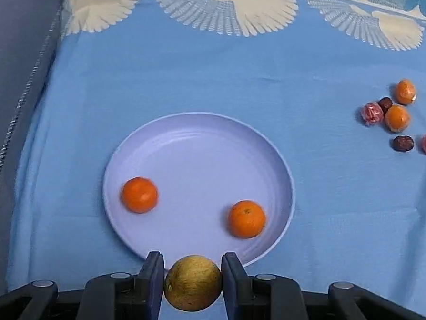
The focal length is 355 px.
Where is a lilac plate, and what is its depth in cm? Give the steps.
Pixel: (199, 142)
Edges: (102, 188), (293, 188)
Size in pixels = 293 - 102 = 191 px
Physical size ≈ 20.3 cm
Depth = focal length × physical size / size in pixels = 355 × 20.3 / 191 = 37.7 cm
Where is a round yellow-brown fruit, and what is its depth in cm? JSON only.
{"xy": [193, 283], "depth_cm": 12.9}
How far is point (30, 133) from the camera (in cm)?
41.7
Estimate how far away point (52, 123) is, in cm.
42.7
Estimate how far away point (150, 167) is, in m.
0.398
